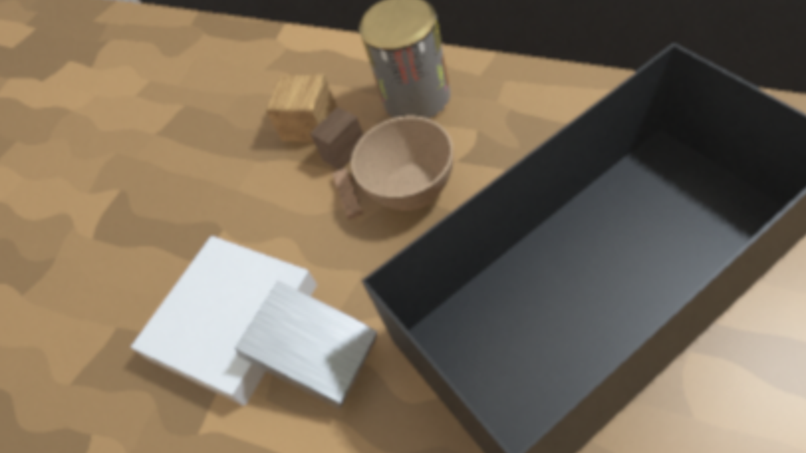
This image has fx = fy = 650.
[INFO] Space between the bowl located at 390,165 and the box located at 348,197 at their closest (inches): 0.7
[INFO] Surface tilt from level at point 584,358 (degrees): 0
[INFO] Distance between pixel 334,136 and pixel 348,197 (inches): 2.4
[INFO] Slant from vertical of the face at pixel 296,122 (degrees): 0
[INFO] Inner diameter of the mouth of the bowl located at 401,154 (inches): 3.5
